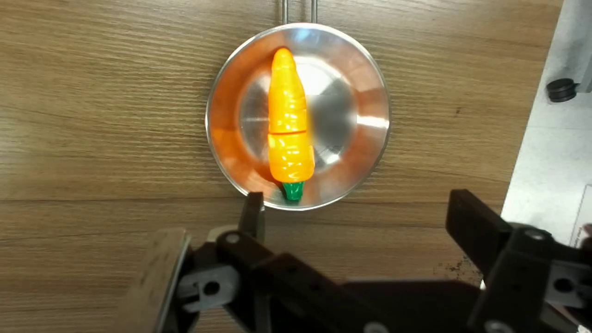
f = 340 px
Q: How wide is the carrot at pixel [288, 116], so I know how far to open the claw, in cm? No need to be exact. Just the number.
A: 3
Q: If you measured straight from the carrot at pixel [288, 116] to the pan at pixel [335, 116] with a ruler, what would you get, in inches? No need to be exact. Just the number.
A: 2
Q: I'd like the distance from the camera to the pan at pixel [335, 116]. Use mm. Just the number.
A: 279
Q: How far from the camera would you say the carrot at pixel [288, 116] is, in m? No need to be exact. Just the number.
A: 0.24
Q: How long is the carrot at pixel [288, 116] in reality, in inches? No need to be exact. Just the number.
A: 5
